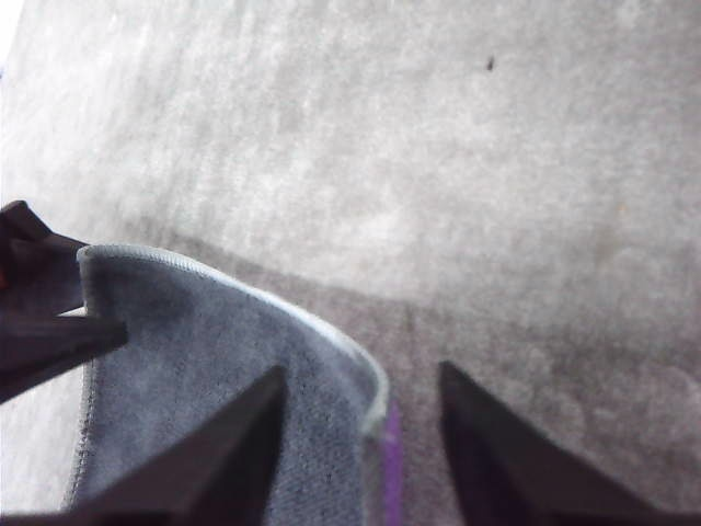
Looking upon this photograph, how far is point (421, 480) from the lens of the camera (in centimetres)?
13.7

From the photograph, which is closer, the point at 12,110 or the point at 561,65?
the point at 561,65

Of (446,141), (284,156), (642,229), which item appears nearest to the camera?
(642,229)

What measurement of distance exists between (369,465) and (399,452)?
0.73 inches

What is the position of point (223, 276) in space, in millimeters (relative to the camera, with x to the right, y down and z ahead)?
(-59, 7, 215)

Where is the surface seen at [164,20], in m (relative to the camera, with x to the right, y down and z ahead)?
(-0.130, -0.161, 0.332)

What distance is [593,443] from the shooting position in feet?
0.362

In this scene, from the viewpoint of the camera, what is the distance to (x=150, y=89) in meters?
0.324

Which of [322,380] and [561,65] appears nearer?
[561,65]

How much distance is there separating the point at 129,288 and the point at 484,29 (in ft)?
0.632

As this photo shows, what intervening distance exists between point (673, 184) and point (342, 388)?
0.342 feet

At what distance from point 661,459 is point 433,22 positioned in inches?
5.65

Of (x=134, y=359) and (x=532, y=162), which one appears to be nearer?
(x=532, y=162)

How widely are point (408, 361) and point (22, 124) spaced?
596 mm

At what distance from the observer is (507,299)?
13.1cm

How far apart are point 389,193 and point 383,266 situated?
25mm

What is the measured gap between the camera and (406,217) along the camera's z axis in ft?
0.522

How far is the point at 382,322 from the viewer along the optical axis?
0.515 feet

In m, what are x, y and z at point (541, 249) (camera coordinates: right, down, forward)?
(0.047, -0.003, 0.127)

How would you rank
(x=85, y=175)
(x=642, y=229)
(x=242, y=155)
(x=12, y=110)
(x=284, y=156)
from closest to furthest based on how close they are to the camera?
1. (x=642, y=229)
2. (x=284, y=156)
3. (x=242, y=155)
4. (x=85, y=175)
5. (x=12, y=110)

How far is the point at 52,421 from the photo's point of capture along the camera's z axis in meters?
0.322

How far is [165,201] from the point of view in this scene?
276 mm

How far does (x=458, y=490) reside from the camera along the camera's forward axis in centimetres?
10.6
